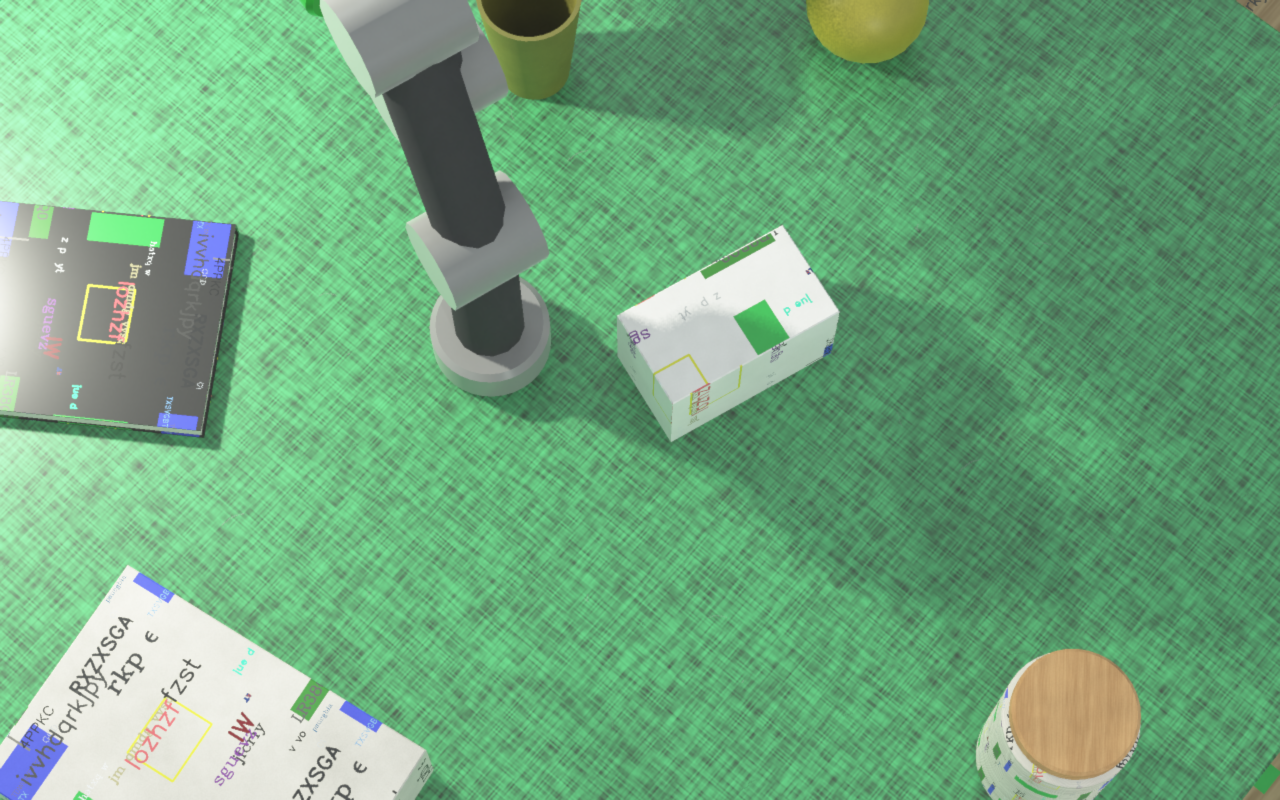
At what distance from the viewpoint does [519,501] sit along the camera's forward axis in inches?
64.04

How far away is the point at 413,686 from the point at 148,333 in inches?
11.34

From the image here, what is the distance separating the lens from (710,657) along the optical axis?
1594 mm

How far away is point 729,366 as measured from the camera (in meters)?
1.578

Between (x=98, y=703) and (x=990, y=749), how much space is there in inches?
20.80

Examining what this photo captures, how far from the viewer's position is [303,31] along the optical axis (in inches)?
68.33

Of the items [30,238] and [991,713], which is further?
[30,238]

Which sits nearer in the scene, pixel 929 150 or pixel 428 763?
pixel 428 763

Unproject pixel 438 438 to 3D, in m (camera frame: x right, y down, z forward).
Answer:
(-0.129, 0.025, 1.640)

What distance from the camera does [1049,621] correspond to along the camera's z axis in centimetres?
160.2

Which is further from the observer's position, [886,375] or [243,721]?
[886,375]

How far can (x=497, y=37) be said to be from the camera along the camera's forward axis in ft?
5.345

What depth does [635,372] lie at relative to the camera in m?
1.629

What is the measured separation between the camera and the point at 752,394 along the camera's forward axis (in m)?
1.645

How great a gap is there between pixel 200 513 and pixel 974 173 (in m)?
0.554

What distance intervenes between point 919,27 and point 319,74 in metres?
0.402

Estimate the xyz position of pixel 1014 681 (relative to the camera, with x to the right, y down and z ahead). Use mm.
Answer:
(214, 161, 1464)
